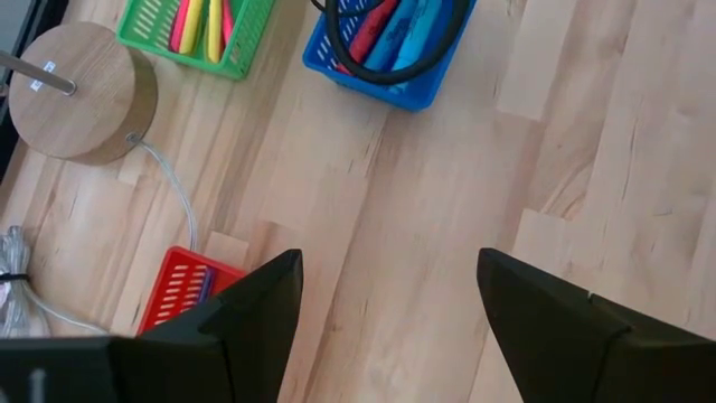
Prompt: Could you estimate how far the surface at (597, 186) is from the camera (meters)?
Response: 0.314 meters

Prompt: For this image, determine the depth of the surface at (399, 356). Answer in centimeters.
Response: 32.0 centimeters

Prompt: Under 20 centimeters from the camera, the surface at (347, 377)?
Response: no

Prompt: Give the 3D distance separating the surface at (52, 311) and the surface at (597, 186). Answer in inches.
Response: 21.2 inches

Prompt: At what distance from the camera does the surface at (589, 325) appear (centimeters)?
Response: 6.3 centimeters

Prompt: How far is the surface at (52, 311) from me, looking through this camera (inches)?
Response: 14.4 inches

